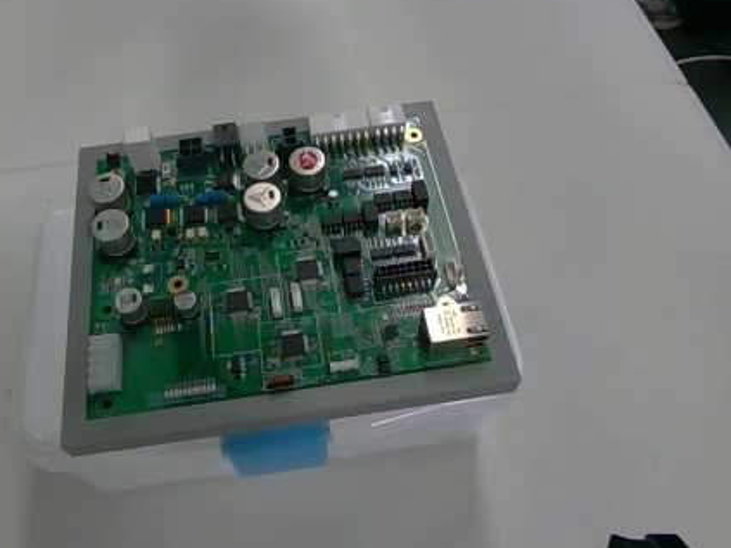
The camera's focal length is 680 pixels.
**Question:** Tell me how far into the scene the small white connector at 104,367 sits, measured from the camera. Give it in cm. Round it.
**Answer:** That's 28 cm.

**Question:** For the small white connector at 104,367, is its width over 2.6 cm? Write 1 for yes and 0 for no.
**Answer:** 0

